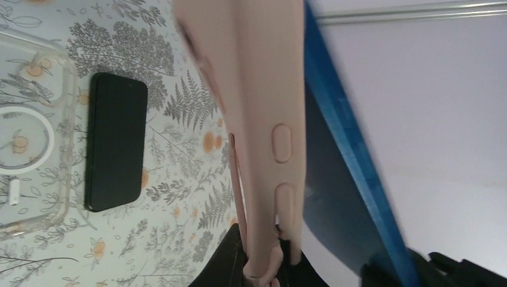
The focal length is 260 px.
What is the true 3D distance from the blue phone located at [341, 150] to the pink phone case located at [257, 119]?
2 cm
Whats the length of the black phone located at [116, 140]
15 cm
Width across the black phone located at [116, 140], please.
7 cm
